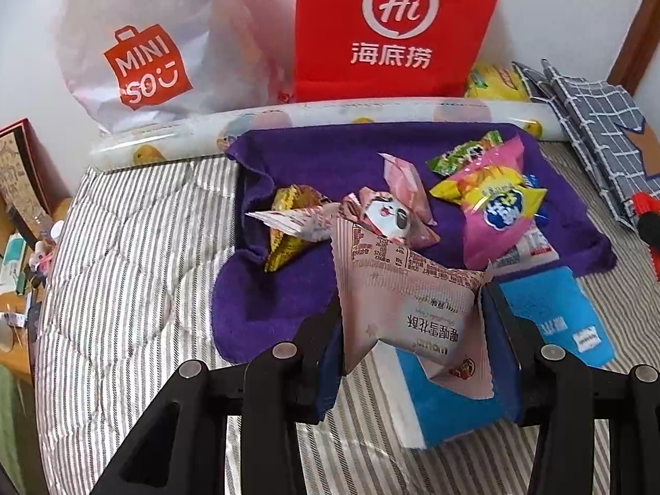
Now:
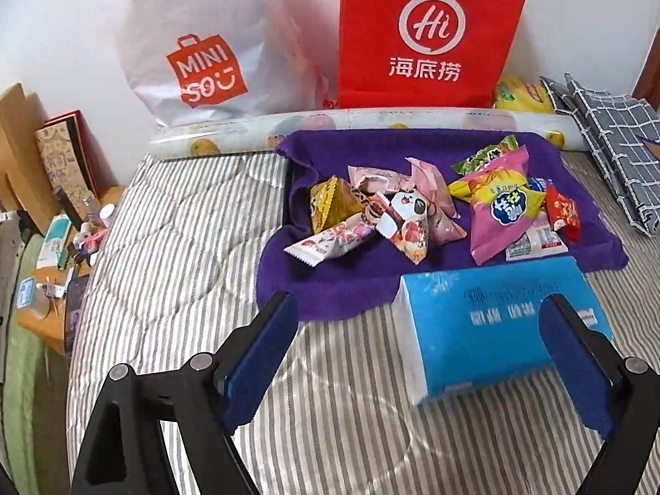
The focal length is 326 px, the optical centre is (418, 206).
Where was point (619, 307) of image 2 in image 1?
[611, 312]
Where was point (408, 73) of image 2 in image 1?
[372, 60]
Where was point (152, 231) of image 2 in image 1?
[97, 257]
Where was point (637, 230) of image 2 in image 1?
[622, 225]
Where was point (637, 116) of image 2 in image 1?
[615, 103]
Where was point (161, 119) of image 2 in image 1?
[102, 124]
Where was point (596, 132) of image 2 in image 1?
[577, 122]
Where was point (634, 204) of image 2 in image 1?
[619, 198]
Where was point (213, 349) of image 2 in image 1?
hidden
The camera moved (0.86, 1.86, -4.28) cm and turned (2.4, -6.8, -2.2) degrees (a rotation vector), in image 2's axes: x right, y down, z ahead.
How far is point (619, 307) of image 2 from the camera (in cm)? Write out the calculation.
Same point in image 1: (611, 312)
Lens distortion: too large to triangulate
Estimated depth ~ 29.4 cm
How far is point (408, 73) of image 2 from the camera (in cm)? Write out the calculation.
Same point in image 1: (372, 60)
Lens distortion: too large to triangulate
Estimated depth ~ 40.5 cm
